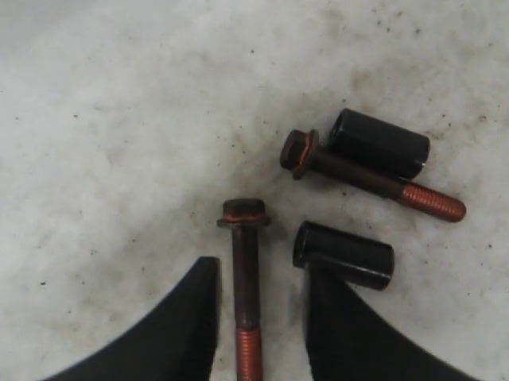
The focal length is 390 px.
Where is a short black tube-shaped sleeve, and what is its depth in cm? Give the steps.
Pixel: (344, 254)
Edge pixels: (294, 242), (393, 270)
Span in pixels = √((393 - 294)² + (270 - 242)²) = 103 px
True span ≈ 3.6 cm
Depth = focal length × true span / span in pixels = 390 × 3.6 / 103 = 13.6 cm
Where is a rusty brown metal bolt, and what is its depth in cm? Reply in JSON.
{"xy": [244, 262], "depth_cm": 14.3}
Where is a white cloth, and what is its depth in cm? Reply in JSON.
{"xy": [103, 120], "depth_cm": 15.5}
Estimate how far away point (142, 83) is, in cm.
15.7
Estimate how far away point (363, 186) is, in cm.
14.9
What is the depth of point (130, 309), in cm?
15.0
